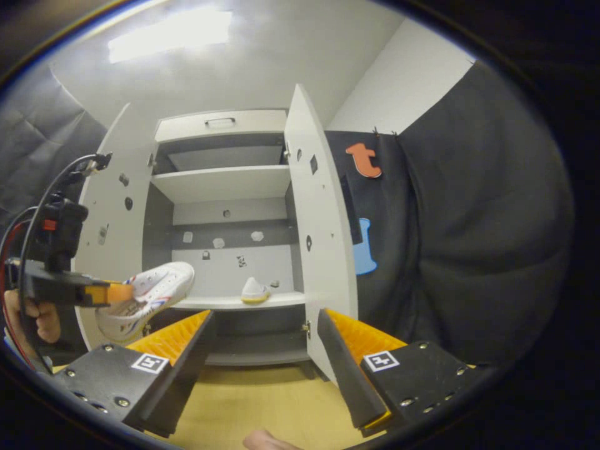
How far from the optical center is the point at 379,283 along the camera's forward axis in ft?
3.180

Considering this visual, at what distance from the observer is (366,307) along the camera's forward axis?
0.933 meters

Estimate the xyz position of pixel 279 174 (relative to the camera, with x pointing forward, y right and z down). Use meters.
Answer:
(0.671, -0.066, -0.198)

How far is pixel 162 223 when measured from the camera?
2.061 ft

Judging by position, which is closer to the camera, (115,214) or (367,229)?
(115,214)

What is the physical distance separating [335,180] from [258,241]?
568 millimetres

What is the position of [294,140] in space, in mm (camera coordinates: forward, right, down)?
(523, -7, -270)

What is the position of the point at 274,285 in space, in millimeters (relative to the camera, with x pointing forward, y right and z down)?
(776, -100, 282)

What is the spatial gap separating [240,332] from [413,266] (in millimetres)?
1000

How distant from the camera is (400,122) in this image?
121.1 centimetres

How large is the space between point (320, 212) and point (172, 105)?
82.11 inches

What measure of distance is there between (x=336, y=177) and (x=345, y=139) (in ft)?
3.483

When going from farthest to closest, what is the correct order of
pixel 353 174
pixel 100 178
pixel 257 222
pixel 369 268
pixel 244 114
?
pixel 353 174, pixel 369 268, pixel 257 222, pixel 244 114, pixel 100 178

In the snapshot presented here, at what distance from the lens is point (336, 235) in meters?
0.315

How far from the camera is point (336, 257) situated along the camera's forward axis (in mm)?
318

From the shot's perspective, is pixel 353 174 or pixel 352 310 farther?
pixel 353 174

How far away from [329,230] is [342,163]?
3.011ft

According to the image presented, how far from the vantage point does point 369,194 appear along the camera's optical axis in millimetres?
1088

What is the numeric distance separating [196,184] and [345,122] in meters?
1.966

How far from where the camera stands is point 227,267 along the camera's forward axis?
75.4cm

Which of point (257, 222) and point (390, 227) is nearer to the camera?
point (257, 222)

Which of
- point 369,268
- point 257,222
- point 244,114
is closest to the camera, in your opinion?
point 244,114

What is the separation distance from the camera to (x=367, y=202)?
1.072 meters
